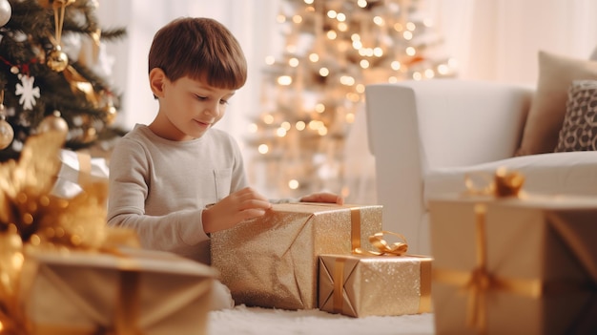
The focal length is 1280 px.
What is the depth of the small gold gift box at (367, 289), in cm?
172.0
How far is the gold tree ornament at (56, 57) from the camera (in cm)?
226.7
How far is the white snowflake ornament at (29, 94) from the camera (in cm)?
223.1
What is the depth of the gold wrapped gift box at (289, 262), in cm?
178.8
